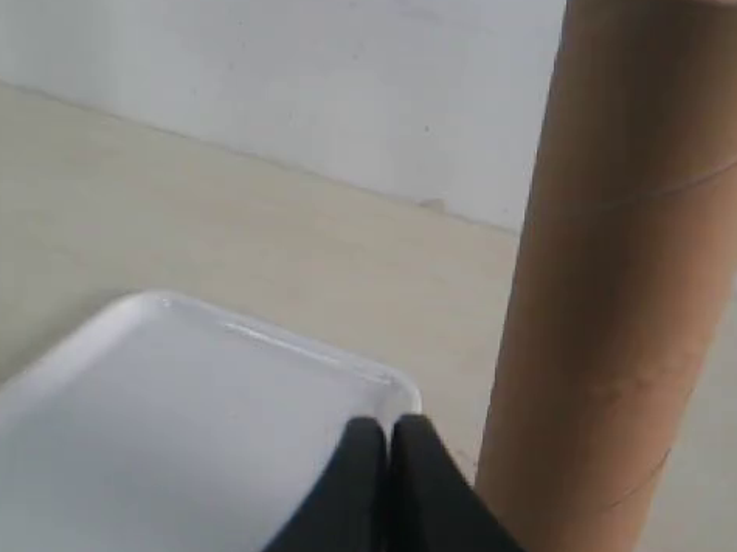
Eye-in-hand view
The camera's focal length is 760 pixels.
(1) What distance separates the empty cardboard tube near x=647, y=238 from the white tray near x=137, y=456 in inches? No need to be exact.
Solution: 11
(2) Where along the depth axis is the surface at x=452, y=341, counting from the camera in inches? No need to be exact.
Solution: 18
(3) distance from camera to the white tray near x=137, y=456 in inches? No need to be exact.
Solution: 15
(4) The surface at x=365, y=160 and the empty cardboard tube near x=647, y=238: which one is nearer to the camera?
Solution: empty cardboard tube near x=647, y=238
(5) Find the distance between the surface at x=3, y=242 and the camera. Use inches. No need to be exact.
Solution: 21
